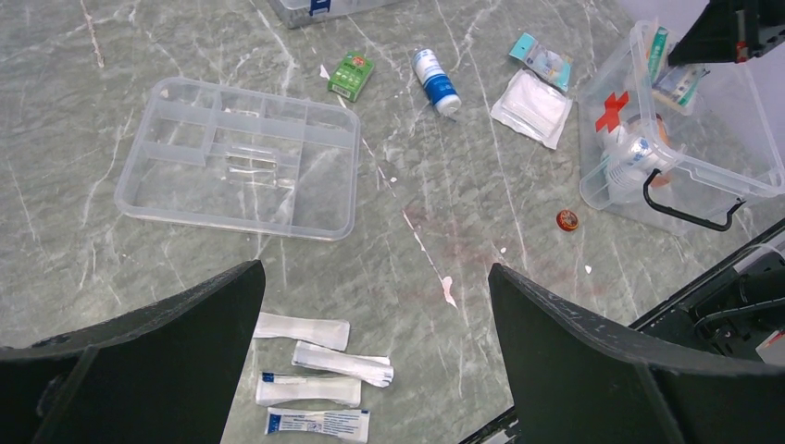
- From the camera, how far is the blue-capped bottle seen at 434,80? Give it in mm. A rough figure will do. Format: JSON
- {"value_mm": 482}
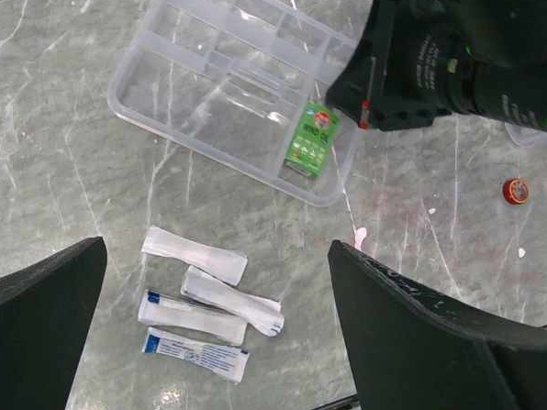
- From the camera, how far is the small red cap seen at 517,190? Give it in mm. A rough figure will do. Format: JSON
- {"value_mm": 394}
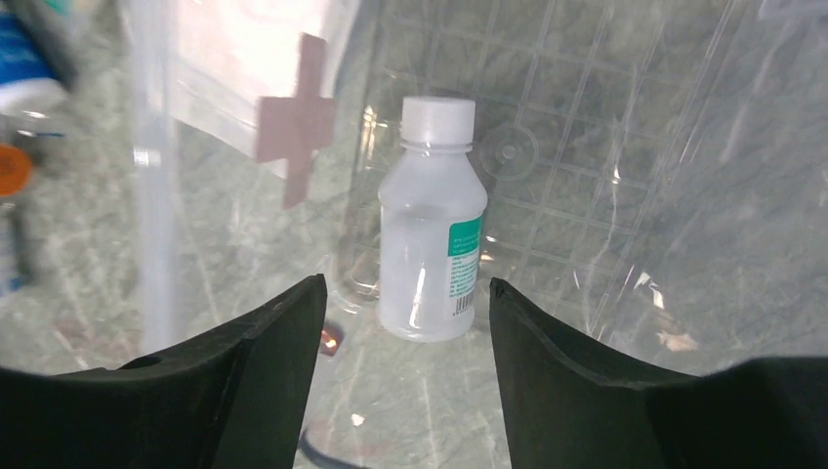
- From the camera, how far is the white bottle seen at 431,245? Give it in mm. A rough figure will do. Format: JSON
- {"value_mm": 160}
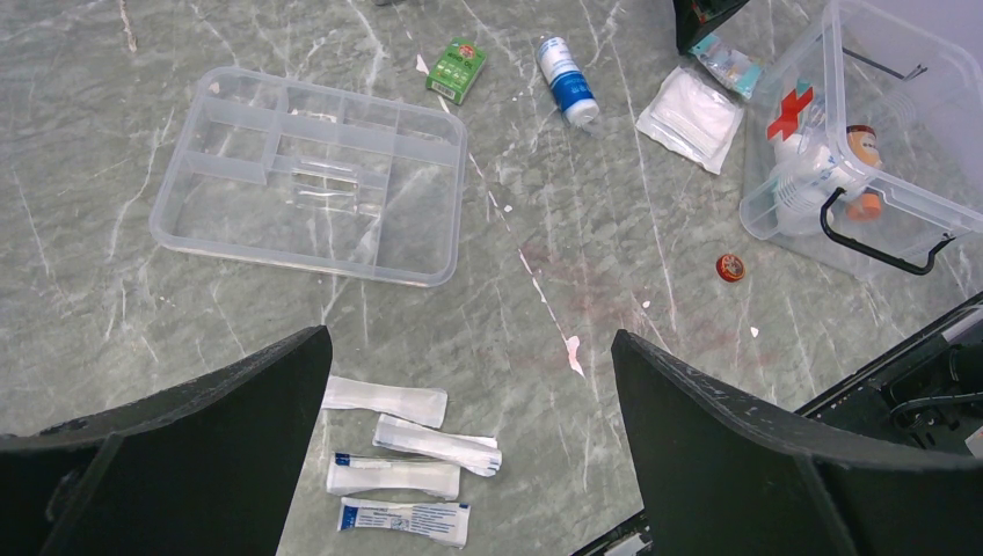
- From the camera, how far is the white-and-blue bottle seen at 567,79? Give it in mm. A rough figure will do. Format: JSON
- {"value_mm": 462}
